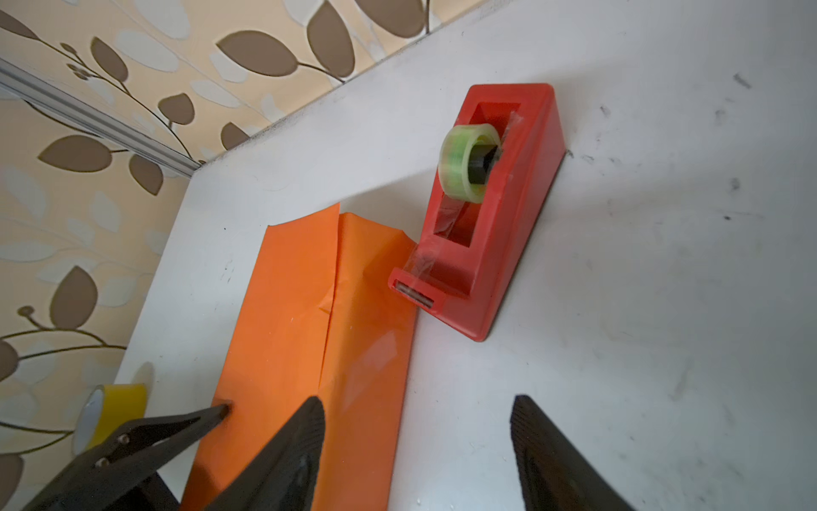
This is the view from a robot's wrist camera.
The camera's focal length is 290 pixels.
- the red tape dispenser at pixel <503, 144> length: 14.2 centimeters
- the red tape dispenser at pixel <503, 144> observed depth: 17.0 centimeters
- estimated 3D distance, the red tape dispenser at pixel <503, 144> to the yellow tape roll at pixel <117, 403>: 60.6 centimeters
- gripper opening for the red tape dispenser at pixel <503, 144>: 7.6 centimeters
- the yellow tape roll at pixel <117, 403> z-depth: 41.3 centimeters
